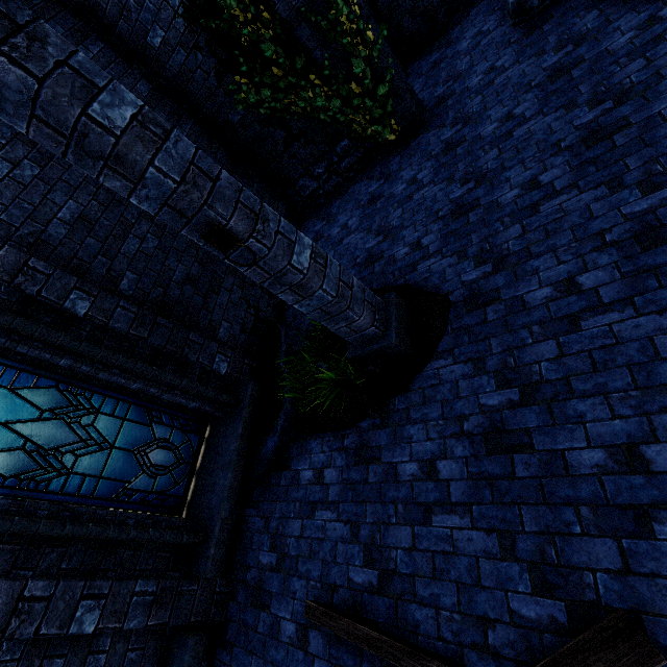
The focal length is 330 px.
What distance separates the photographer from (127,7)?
17.0 ft

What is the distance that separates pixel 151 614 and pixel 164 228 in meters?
5.00

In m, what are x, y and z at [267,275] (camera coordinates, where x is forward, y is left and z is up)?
(3.00, 0.60, 0.52)

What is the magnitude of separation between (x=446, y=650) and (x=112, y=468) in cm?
400

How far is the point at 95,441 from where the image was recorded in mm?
4086

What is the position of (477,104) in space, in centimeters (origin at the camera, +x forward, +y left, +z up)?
(521, -226, 357)

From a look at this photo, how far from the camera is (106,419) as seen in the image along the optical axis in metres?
4.24

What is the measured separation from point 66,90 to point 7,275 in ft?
8.95

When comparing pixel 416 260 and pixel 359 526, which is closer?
pixel 359 526

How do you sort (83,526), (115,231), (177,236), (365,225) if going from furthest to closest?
1. (365,225)
2. (177,236)
3. (115,231)
4. (83,526)

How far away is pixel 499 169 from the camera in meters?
4.28

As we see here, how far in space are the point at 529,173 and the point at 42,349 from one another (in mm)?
5851

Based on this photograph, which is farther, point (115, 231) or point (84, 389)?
point (115, 231)

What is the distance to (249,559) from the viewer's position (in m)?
4.30

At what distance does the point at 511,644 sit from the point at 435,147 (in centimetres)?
613

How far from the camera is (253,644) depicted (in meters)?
3.69

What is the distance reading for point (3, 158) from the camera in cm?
395

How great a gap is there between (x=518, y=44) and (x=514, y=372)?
5428mm

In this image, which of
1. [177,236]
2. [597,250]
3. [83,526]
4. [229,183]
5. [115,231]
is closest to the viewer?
[229,183]

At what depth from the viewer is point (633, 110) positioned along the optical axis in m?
3.36

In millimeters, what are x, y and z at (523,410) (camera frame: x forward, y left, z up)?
(2850, -1625, -655)

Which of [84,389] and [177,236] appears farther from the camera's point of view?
[177,236]

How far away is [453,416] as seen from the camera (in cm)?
325
